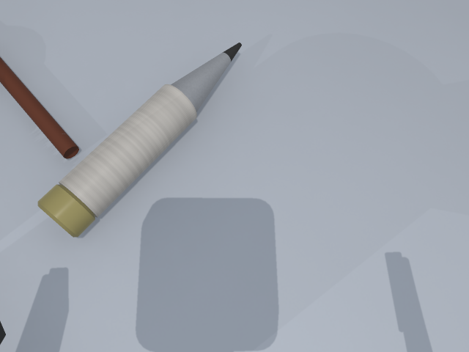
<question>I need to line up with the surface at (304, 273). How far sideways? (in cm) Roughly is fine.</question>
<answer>2 right</answer>
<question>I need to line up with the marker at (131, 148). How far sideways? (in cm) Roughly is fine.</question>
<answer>3 left</answer>
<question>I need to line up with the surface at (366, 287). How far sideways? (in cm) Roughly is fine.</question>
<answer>4 right</answer>
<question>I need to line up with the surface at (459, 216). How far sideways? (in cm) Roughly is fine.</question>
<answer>8 right</answer>
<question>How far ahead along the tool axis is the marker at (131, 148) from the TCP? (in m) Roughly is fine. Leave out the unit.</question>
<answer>0.06</answer>
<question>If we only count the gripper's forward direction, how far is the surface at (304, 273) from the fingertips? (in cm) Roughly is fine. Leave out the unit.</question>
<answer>5</answer>
